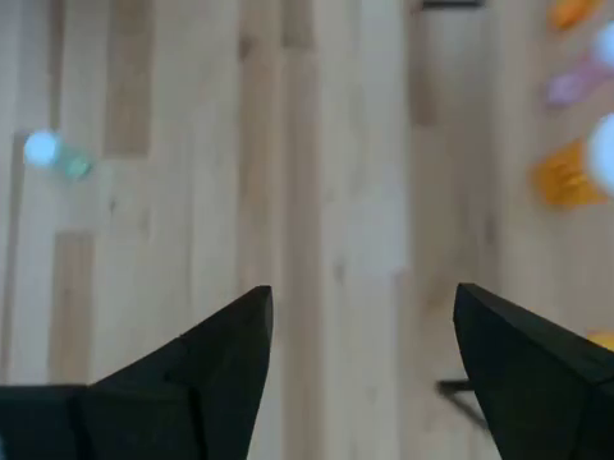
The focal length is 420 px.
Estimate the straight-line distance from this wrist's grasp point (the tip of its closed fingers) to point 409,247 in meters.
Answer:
0.306

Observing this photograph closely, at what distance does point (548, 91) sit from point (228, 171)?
1.142 feet

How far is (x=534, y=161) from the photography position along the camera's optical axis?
414 mm

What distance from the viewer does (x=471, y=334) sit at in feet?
0.308

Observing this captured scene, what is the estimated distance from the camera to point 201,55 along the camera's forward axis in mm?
447

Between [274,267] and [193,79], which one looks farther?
[193,79]

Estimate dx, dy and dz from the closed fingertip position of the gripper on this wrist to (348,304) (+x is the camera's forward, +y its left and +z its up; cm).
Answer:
(28.8, -2.3, -5.2)

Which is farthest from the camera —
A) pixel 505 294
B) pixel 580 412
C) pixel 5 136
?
pixel 5 136

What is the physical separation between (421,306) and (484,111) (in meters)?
0.215

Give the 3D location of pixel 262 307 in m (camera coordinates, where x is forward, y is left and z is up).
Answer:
(0.092, 0.009, -0.017)

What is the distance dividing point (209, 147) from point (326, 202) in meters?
0.134

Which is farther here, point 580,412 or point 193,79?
point 193,79

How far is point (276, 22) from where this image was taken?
1.482ft

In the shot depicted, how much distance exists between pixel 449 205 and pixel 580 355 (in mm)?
358

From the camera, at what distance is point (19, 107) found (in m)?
0.440

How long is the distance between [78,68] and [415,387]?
0.470 m

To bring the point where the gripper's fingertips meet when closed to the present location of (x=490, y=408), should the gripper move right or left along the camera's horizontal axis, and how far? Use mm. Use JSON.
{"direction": "right", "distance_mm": 22}

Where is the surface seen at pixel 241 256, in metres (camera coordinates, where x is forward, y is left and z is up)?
(0.403, 0.062, -0.025)

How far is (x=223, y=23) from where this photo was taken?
452 mm

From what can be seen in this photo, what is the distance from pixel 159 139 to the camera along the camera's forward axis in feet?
1.421

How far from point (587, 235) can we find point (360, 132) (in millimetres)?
253

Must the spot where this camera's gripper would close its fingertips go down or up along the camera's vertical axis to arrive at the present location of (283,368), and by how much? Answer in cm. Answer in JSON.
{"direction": "down", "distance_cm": 11.1}

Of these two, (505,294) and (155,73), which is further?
(155,73)

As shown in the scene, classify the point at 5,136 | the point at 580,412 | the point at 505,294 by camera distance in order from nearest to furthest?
1. the point at 580,412
2. the point at 505,294
3. the point at 5,136

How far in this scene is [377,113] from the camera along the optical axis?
43.3cm

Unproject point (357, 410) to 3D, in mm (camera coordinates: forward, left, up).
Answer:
(385, -48, -169)

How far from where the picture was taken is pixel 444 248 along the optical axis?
1.317ft
